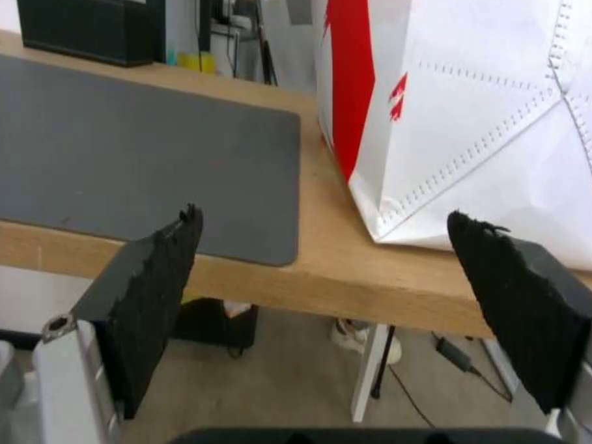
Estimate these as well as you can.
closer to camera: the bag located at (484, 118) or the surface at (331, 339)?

The bag located at (484, 118) is closer.

